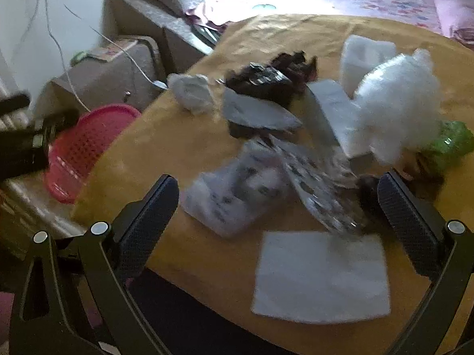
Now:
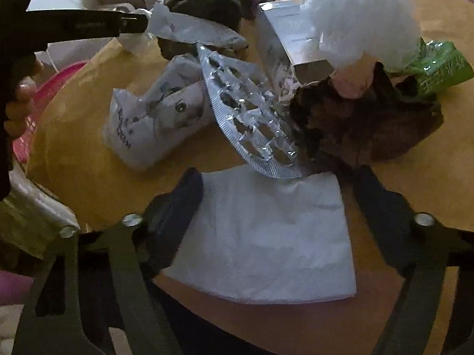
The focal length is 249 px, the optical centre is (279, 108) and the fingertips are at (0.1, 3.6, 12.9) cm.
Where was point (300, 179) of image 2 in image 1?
[357, 239]
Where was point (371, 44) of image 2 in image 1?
[409, 142]
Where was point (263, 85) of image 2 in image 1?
[317, 165]
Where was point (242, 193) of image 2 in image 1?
[318, 252]
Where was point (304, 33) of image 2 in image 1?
[351, 122]
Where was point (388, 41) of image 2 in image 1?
[421, 137]
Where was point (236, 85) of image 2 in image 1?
[304, 172]
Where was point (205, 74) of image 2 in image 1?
[284, 165]
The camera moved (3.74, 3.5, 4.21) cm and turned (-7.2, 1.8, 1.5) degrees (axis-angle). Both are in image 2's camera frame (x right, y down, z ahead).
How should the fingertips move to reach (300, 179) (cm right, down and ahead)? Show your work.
Same point in image 1: (357, 239)
Lens distortion: too large to triangulate
Depth ~ 11.1 cm
Right of the camera = (x - centre x) * depth / focal length = (300 - 279) * 11.1 / 249 = 0.9 cm
Down from the camera = (y - centre y) * depth / focal length = (179 - 108) * 11.1 / 249 = 3.2 cm
Offset = (right, down, depth) - fingertips = (0.9, 3.2, 11.1) - (0.1, 3.6, 12.9) = (0.8, -0.4, -1.8) cm
Between the fingers? yes
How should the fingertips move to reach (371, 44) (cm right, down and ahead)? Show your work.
Same point in image 1: (409, 142)
Lens distortion: too large to triangulate
Depth ~ 12.2 cm
Right of the camera ~ 4.9 cm
Down from the camera ~ -3.4 cm
Offset = (right, down, depth) - fingertips = (4.9, -3.4, 12.2) - (0.1, 3.6, 12.9) = (4.8, -7.0, -0.7) cm
Between the fingers? no
